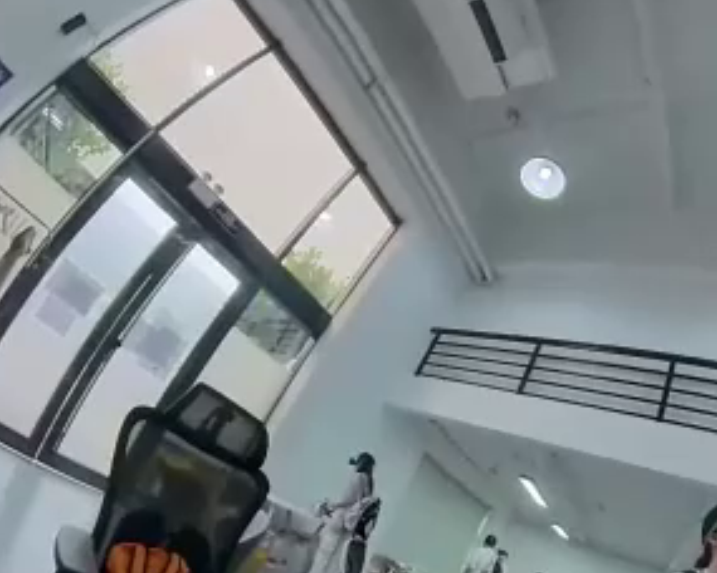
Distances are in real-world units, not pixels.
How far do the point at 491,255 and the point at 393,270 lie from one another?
1.866 meters

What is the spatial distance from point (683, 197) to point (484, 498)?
6.106 metres

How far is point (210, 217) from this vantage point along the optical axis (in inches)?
147.32

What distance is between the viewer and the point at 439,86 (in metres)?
5.067

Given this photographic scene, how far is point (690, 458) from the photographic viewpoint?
2.109 m

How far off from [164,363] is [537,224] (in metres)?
5.227

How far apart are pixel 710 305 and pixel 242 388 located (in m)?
5.181

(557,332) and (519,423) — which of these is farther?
(557,332)

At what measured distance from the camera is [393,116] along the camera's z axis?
14.859 feet

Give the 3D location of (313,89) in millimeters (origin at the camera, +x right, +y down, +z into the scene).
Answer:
(-562, -2280, 4578)

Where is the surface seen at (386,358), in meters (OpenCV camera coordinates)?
(0.331, 0.879, 4.740)

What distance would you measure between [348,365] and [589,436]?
2.731 m

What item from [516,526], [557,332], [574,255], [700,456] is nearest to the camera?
[700,456]

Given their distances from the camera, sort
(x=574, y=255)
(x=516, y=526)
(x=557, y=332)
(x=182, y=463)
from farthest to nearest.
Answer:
1. (x=516, y=526)
2. (x=574, y=255)
3. (x=557, y=332)
4. (x=182, y=463)

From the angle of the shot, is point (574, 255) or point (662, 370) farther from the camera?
point (574, 255)

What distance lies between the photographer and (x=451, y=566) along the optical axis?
561.9 centimetres

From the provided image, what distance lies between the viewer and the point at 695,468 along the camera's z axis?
2.023m

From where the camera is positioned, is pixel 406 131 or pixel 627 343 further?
pixel 406 131

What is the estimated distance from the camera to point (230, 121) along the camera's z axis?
3.991 m

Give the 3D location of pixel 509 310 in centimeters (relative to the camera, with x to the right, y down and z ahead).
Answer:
(197.9, 24.3, 486.2)

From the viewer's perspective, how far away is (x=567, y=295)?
449.0cm

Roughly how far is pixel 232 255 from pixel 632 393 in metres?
4.171

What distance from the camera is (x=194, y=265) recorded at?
12.145ft
